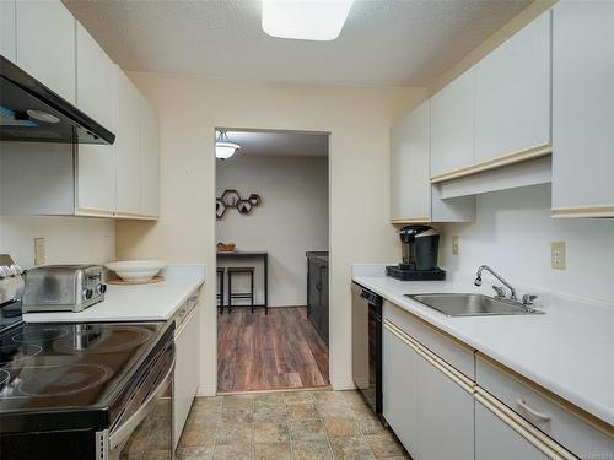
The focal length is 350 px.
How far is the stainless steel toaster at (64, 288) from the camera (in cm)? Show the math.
Endpoints: (23, 290), (106, 288)
Actual size ≈ 35.4 cm
Size in the image = sqrt((106 - 23)^2 + (290 - 288)^2) = 83 px
Distance from the camera = focal length * actual size / size in the image = 350 * 35.4 / 83 = 149.3 cm
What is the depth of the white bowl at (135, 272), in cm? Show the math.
Endpoints: (105, 266), (165, 266)
Actual size ≈ 38.3 cm
Size in the image = 165 - 105 = 60 px
Distance from the camera = focal length * actual size / size in the image = 350 * 38.3 / 60 = 223.4 cm
